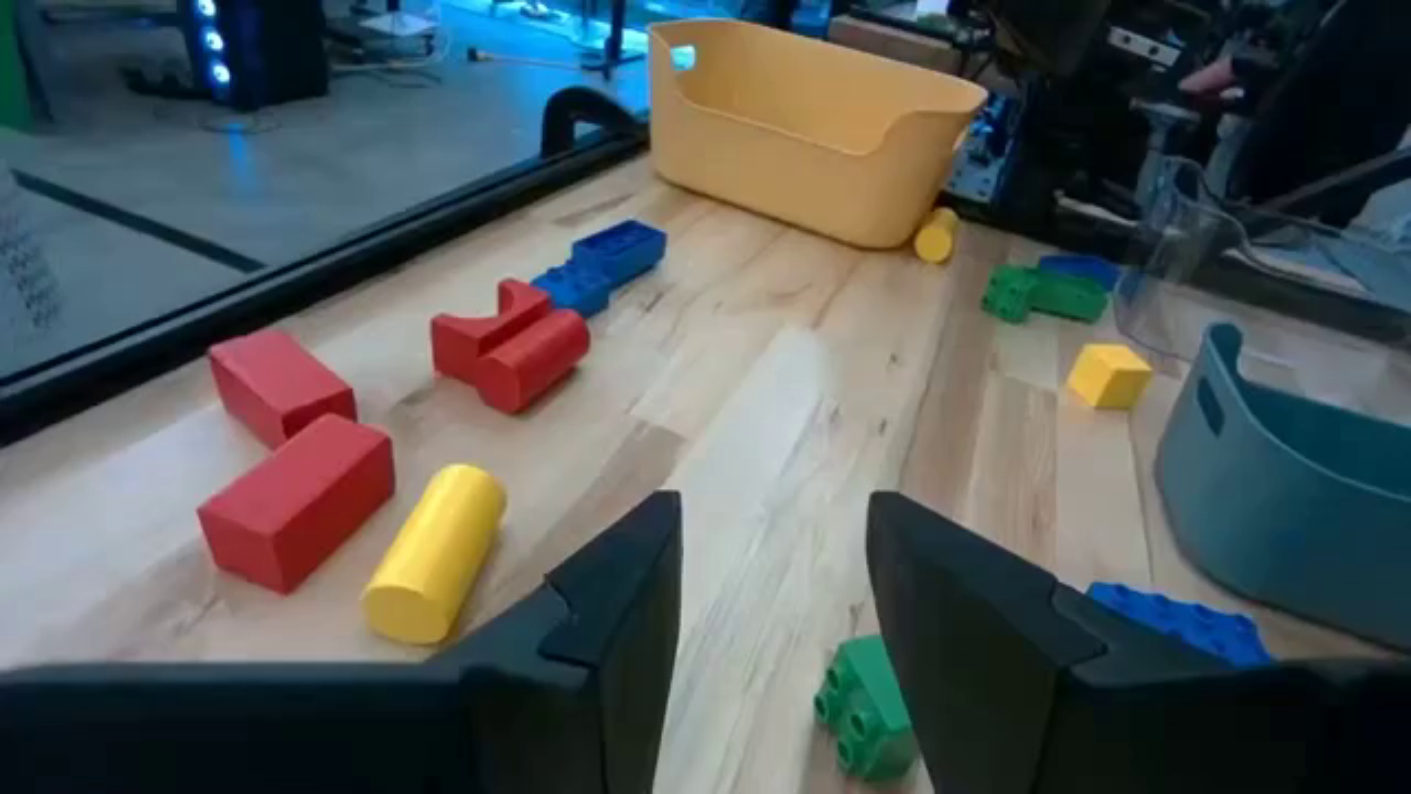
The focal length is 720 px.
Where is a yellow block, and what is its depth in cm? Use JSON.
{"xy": [428, 570], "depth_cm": 23.4}
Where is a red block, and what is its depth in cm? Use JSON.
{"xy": [287, 514], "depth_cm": 24.0}
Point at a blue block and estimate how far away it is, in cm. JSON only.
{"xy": [1222, 631], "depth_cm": 27.9}
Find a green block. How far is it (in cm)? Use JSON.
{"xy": [860, 709], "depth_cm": 22.3}
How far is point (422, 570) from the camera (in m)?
0.232
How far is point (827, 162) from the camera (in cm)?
55.7
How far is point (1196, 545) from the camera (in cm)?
33.3
